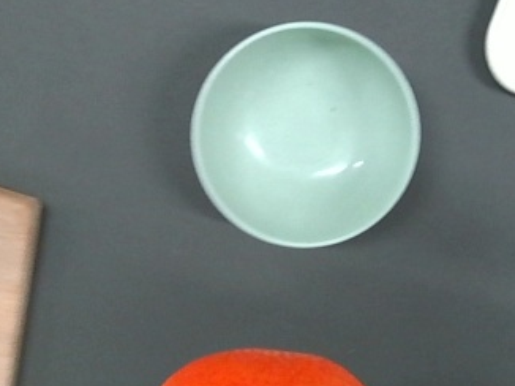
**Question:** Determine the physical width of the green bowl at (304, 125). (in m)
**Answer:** 0.136 m

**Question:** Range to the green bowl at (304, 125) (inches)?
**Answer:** 16.1 in

